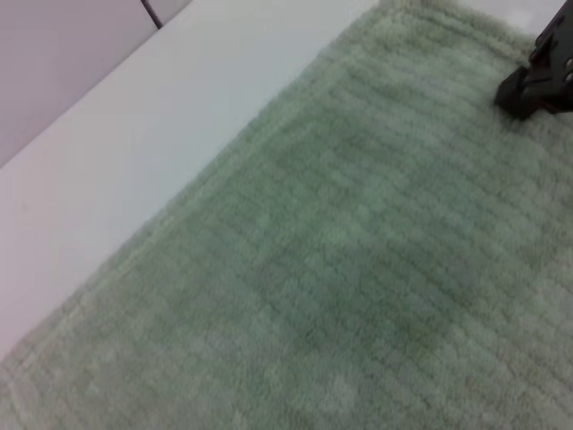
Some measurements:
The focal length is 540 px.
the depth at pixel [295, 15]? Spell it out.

Thirty-five centimetres

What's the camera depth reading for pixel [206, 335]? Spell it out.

Twenty-seven centimetres

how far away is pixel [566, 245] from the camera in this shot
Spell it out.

Twenty-five centimetres

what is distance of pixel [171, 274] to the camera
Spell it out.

Twenty-nine centimetres

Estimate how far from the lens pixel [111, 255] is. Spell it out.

Thirty centimetres

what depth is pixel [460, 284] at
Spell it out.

Twenty-five centimetres

